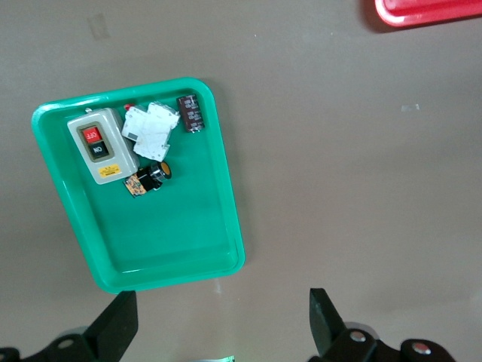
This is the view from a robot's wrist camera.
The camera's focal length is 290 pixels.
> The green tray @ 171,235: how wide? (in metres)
~0.261 metres.
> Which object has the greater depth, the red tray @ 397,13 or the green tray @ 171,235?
The green tray.
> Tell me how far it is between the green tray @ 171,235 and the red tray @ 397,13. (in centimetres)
~48.3 centimetres.
